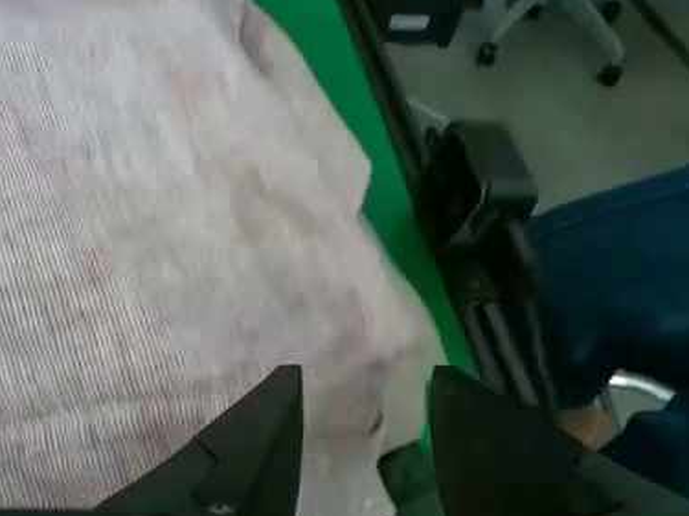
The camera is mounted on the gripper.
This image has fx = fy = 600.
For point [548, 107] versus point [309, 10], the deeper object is point [548, 107].
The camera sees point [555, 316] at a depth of 22.1 inches.
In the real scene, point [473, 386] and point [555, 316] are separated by 19.5 inches, point to point.
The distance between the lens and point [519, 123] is 71.4 inches.
